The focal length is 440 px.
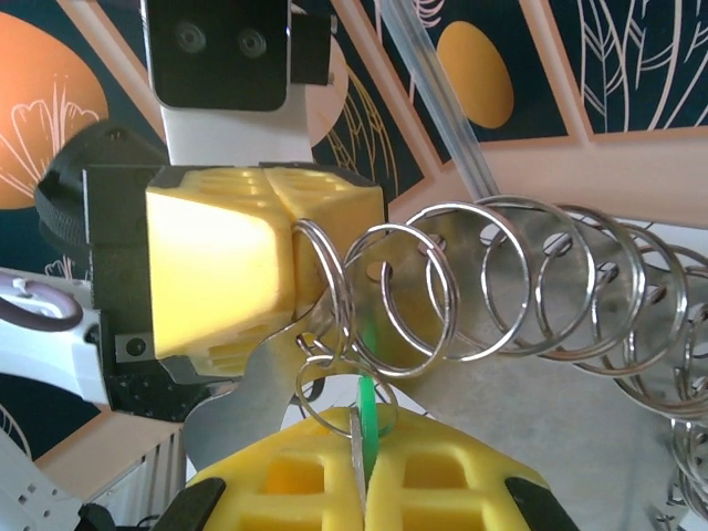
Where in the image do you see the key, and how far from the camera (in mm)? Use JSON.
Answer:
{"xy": [366, 401], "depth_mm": 77}

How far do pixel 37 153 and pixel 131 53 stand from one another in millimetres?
197

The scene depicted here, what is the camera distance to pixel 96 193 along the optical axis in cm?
12.8

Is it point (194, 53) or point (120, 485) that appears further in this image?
point (120, 485)

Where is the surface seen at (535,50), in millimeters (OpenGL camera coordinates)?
(238, 287, -565)

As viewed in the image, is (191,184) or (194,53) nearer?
(191,184)

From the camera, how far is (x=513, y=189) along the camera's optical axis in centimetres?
80.3

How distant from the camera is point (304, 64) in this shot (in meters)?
0.15

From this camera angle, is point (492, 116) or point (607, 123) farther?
point (492, 116)

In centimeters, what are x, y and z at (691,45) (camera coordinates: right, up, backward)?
(32.2, 21.3, -41.3)

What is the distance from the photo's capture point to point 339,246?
0.256ft

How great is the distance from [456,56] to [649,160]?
343 mm

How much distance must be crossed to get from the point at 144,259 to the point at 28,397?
0.73 m

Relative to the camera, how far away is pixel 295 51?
14.2 centimetres

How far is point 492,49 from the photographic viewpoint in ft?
2.06

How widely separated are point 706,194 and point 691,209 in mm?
27

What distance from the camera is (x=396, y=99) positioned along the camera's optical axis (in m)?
0.78

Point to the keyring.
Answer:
(509, 282)

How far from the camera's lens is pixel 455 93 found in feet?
2.54
